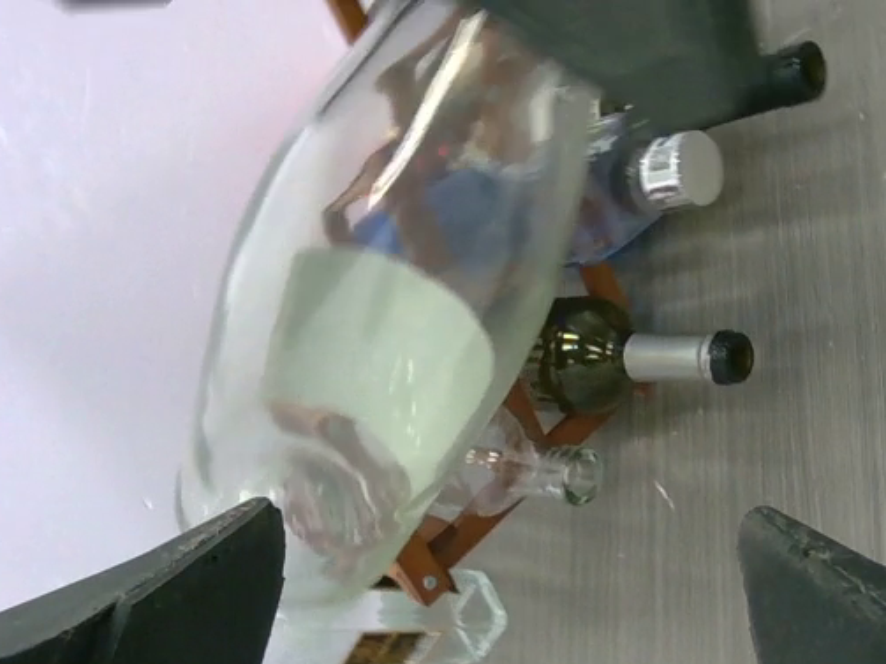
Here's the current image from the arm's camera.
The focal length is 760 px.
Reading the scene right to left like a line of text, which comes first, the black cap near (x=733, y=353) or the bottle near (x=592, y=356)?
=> the black cap
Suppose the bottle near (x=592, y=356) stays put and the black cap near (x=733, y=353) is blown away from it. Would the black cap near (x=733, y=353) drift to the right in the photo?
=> yes
